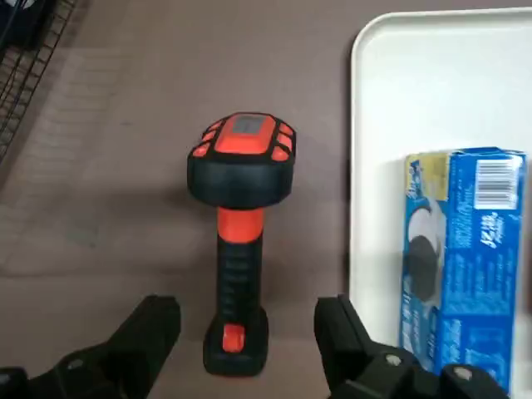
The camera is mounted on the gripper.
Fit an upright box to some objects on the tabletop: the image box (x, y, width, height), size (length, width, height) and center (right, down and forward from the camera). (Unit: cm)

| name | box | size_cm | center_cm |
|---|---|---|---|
| red black barcode scanner | [187, 112, 109, 264] | [18.4, 6.3, 9.5] | [-1.8, 2.8, 23.8] |

